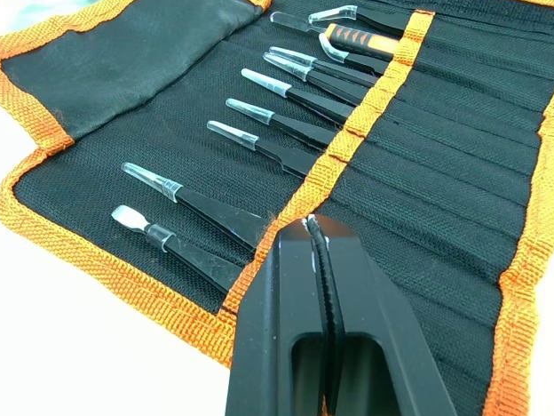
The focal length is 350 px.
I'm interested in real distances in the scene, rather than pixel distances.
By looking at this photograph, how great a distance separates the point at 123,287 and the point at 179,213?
2.7 centimetres

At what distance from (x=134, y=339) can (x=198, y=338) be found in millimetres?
17

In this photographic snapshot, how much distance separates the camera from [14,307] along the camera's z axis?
9.5 cm

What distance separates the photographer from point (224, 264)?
0.328 feet

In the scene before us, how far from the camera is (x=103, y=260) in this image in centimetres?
10.2

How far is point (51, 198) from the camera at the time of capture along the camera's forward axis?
11.3cm

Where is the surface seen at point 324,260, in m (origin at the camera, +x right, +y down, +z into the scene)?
(0.010, 0.011, 0.075)

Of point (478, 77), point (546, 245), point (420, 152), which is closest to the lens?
point (546, 245)

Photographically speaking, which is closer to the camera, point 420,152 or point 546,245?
point 546,245

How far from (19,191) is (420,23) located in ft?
0.61

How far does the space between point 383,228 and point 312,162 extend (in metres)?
0.03

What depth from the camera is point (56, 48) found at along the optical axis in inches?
6.05

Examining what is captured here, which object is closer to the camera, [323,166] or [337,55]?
[323,166]

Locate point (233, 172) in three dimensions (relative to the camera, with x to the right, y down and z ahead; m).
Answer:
(-0.015, -0.012, 0.121)

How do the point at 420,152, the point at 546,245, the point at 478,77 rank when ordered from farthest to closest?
the point at 478,77, the point at 420,152, the point at 546,245

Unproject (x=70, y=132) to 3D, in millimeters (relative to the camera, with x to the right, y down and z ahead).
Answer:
(-77, -28, 127)

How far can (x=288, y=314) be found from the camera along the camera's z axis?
0.06 meters

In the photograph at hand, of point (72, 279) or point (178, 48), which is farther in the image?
point (178, 48)

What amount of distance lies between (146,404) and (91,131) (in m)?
0.10

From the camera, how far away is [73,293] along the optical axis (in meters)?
0.10

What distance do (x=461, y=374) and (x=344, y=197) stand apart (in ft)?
0.19

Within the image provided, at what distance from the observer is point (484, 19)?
16.8 centimetres

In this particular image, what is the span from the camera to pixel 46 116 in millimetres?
128
